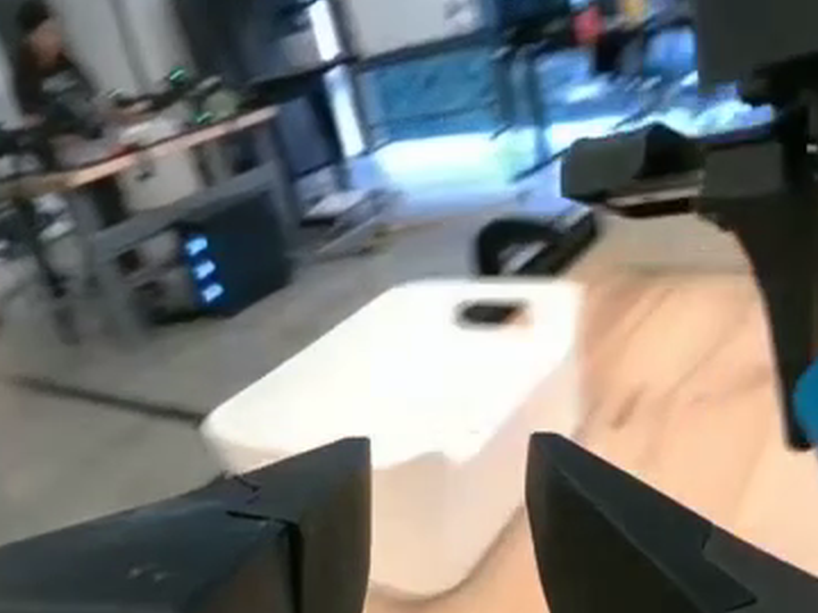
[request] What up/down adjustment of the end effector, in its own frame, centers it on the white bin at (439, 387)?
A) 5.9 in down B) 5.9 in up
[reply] A) 5.9 in down
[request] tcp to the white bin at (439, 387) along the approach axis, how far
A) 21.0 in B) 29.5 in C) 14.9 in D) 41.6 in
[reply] C) 14.9 in
